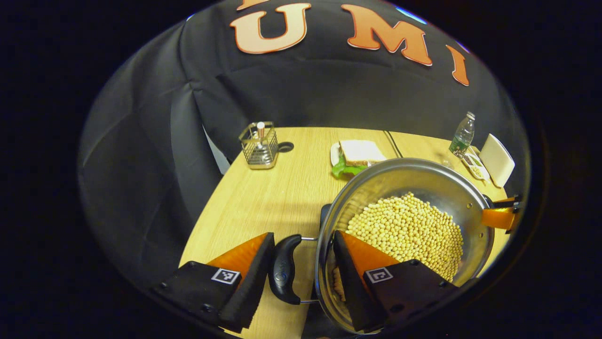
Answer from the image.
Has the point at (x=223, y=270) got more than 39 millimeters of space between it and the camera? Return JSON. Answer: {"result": true}
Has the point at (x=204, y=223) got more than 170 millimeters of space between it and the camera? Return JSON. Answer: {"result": true}
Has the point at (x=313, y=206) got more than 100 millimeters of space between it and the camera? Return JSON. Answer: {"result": true}
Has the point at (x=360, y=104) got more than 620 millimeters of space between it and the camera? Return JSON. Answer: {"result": false}
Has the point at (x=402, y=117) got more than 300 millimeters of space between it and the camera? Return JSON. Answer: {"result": true}
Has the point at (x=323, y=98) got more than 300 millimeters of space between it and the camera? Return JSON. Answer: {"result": true}
